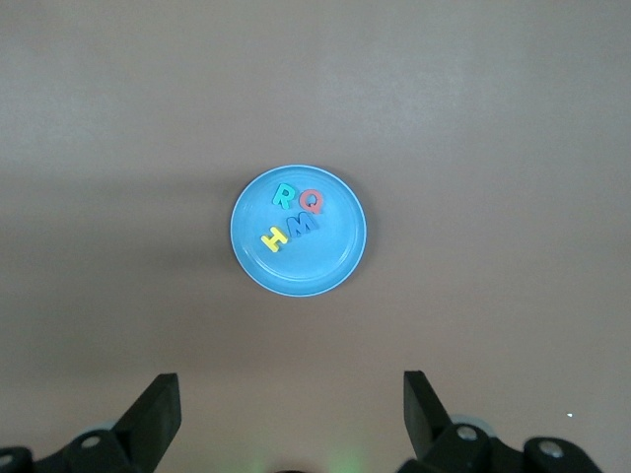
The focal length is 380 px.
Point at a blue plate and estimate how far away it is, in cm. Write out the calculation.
Pixel: (303, 256)
Edges: (231, 230), (366, 230)
Apparent size = 366 - 231 = 135 px
Physical size ≈ 19.7 cm
Depth = focal length × physical size / apparent size = 380 × 19.7 / 135 = 55.5 cm
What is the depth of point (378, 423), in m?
0.660
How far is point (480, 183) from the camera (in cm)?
55.2
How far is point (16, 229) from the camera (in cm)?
59.0
